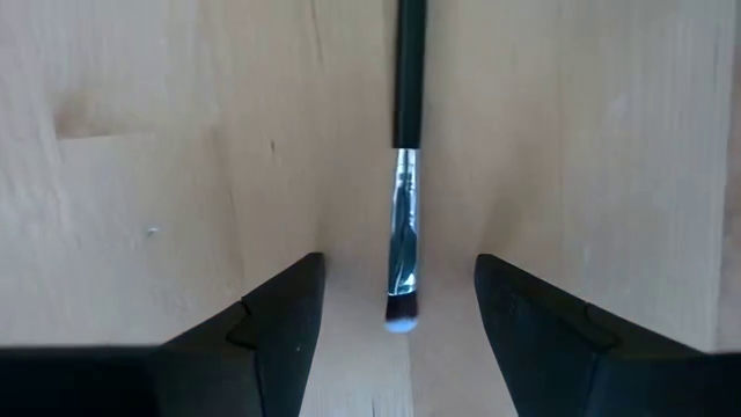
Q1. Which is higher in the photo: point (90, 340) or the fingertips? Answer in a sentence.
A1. In the photo, the fingertips appear higher than point (90, 340).

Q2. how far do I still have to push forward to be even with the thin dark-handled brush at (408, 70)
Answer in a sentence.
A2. The forward distance from the fingertips along the gripper's axis to the thin dark-handled brush at (408, 70) is 0.010 m.

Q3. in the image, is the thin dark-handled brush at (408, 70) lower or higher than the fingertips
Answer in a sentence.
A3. The thin dark-handled brush at (408, 70) is higher in the image.

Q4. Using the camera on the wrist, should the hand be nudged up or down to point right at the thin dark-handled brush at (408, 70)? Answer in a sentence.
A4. In the camera picture, the vertical way to aim at the thin dark-handled brush at (408, 70) is up.

